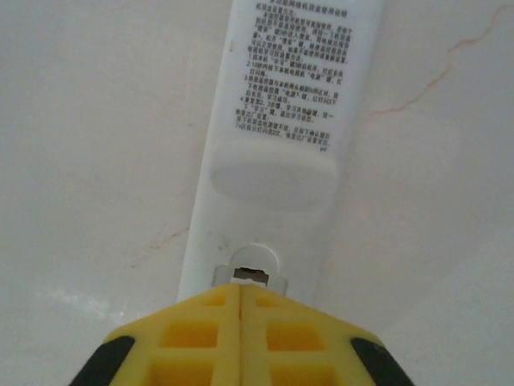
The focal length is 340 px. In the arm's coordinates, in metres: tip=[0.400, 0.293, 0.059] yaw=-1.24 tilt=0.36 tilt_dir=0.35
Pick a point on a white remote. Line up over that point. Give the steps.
White remote: pixel (302, 32)
Going straight down, the gripper lands at: (241, 259)
Error right in the image ≈ 0.021 m
Error up in the image ≈ 0.083 m
Image right, in the arm's axes = (cos(yaw), sin(yaw)) = (cos(-1.24), sin(-1.24)) = (0.325, -0.946)
Image up, in the arm's axes = (-sin(yaw), cos(yaw)) = (0.946, 0.325)
Move = error right × image right + error up × image up = 0.021 × (0.325, -0.946) + 0.083 × (0.946, 0.325) = (0.085, 0.007) m
Goal = tip + move = (0.400, 0.293) + (0.085, 0.007) = (0.485, 0.300) m
Distance to move = √(0.085² + 0.007²) = 0.085 m
Lined up already (within 0.02 m)? 0.085 ≥ 0.02, so no
